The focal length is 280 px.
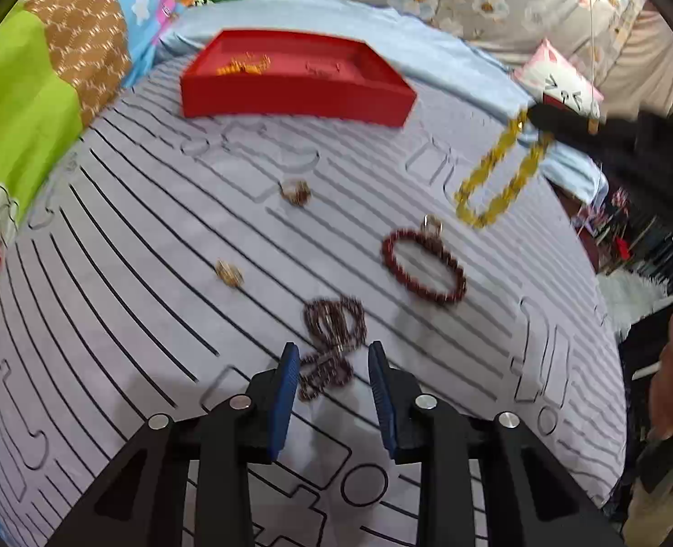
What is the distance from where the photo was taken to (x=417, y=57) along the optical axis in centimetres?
43.1

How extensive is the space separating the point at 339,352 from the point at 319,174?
0.140m

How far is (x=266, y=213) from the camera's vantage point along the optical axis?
184mm

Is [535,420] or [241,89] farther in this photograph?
[241,89]

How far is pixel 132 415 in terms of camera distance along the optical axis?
0.103 meters

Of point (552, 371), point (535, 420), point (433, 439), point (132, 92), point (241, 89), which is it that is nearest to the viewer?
point (433, 439)

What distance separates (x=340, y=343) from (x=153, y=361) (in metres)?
0.105

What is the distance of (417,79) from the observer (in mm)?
408

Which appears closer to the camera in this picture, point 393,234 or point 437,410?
point 437,410

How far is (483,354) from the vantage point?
0.556ft

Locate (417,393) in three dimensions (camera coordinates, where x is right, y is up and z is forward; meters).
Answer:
(0.027, -0.040, 0.084)

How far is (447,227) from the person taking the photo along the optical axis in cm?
22.1

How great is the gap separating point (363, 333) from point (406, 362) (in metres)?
0.032

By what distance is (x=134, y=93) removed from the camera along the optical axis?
0.768ft

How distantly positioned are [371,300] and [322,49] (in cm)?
43.5

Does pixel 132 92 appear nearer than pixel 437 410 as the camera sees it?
No

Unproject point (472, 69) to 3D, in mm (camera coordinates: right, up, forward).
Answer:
(392, 584, 571)

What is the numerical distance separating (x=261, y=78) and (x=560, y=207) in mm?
443

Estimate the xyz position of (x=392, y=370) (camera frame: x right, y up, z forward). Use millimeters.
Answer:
(21, -35, 97)

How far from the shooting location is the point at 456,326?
6.93 inches

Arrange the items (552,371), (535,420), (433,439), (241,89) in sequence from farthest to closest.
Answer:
1. (241,89)
2. (552,371)
3. (535,420)
4. (433,439)

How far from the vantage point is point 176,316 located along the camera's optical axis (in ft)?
0.449

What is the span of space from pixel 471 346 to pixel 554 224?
0.853 feet
